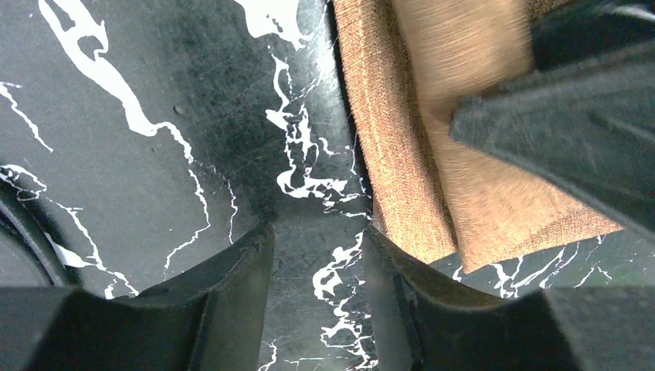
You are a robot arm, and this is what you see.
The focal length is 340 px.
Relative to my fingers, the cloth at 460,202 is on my right.
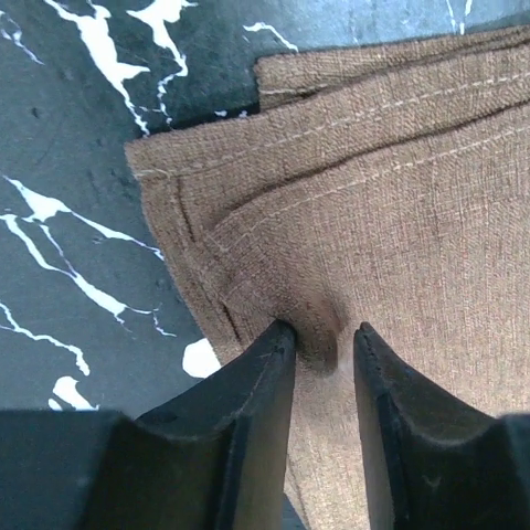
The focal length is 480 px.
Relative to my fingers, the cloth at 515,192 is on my right.
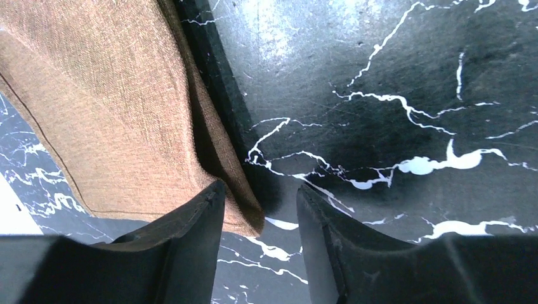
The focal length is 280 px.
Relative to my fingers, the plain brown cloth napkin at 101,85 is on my left.
